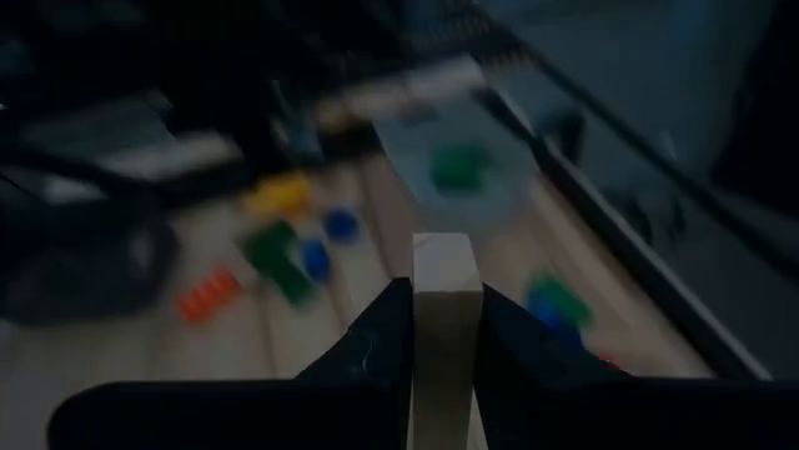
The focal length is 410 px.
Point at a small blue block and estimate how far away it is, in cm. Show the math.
Position in the image: (315, 256)
Opposite edges: (312, 240), (317, 280)
Span in pixels = √((317 - 312)² + (280 - 240)²) = 40 px
Actual span ≈ 4.7 cm
Distance = focal length · actual span / span in pixels = 410 · 4.7 / 40 = 48.2 cm
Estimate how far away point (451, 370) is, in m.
0.088
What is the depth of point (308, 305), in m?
0.457
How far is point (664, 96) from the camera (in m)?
2.071
